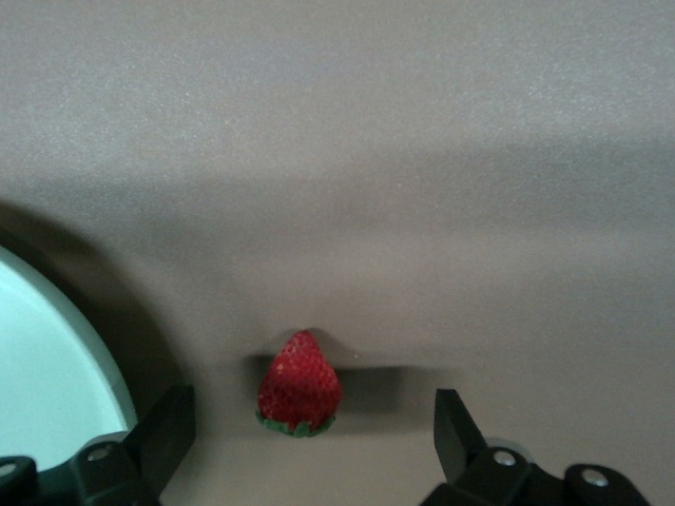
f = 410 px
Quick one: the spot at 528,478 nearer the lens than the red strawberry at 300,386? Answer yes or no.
yes

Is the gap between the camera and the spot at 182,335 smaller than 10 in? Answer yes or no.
yes

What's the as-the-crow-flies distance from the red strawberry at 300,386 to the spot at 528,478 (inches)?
3.0 in

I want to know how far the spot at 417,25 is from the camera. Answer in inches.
5.2 in

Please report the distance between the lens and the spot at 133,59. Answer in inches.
5.6 in

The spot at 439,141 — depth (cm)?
14.1 cm

